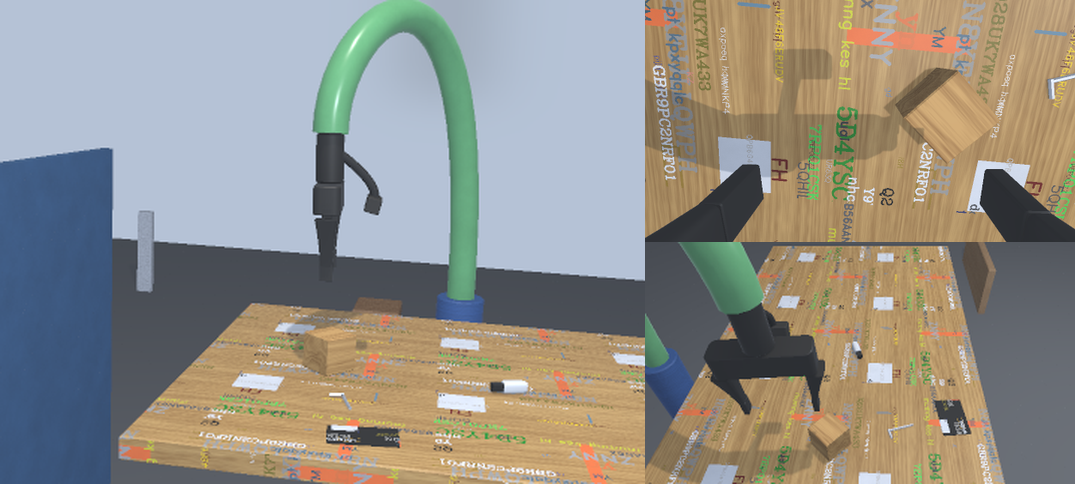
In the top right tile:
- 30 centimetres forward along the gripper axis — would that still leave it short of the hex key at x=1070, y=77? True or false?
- False
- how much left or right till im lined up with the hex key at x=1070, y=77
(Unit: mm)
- Maybe 189 millimetres to the right.
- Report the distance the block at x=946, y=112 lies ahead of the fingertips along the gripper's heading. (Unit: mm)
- About 76 millimetres.
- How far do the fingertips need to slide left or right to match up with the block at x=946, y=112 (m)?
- 0.059 metres to the right, roughly.
